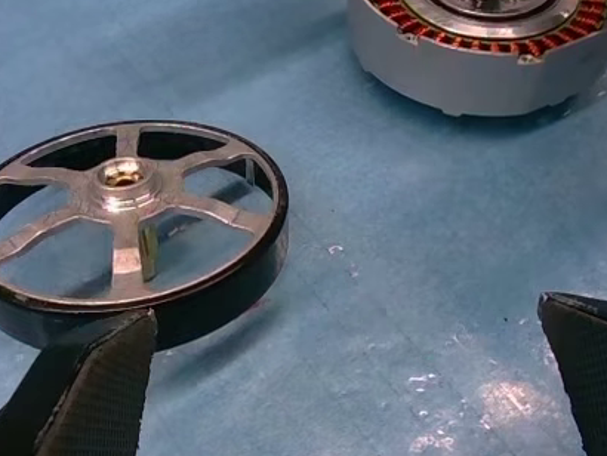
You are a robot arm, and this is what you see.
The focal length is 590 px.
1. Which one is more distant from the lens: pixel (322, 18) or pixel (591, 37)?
Pixel (322, 18)
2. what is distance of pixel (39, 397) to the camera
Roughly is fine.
0.07 m
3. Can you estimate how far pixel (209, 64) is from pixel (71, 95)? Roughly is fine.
0.05 m
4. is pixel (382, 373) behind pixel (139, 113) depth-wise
No
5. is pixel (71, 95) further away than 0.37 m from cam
No
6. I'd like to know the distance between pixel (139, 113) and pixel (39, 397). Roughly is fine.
0.15 m
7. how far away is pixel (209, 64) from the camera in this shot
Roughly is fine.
0.22 m
